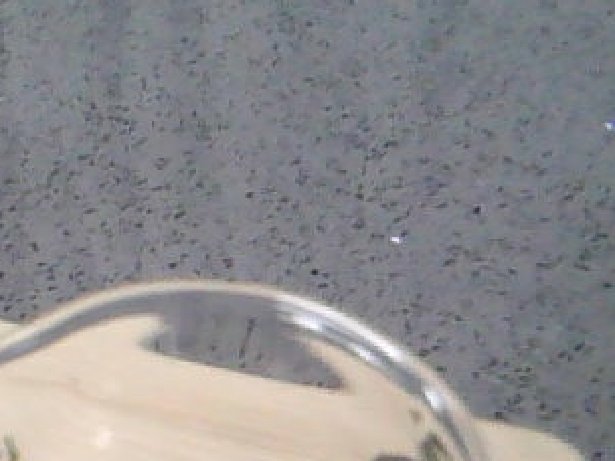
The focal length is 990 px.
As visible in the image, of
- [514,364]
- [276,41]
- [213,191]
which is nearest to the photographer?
[514,364]

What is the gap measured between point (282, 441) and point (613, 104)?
22.2 centimetres

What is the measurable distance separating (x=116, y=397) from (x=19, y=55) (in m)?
0.261

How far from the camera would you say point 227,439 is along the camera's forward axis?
11.5cm

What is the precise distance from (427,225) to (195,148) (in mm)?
75

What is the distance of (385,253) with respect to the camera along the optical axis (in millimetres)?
246

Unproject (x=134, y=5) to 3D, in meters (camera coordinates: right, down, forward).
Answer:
(-0.066, -0.085, 0.374)

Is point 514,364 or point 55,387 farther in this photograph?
point 514,364

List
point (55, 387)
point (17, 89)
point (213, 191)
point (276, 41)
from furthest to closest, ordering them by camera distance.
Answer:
point (276, 41), point (17, 89), point (213, 191), point (55, 387)

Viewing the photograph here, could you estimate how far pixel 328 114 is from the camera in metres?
0.303

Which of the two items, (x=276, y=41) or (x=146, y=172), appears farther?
(x=276, y=41)

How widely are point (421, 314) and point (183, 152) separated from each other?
0.313ft

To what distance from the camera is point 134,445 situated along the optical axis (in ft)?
0.378

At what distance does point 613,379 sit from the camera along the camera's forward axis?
210mm

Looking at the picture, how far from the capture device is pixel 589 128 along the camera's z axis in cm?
29.3

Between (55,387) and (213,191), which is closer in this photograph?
(55,387)

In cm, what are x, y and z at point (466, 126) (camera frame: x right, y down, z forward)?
(4.6, -3.0, 29.6)

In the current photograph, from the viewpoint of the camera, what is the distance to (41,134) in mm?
297

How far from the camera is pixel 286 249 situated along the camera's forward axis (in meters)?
0.248

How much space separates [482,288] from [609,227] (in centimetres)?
4.1

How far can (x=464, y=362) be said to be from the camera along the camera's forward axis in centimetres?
21.4

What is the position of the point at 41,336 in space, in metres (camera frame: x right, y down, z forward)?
(-0.026, 0.010, 0.095)
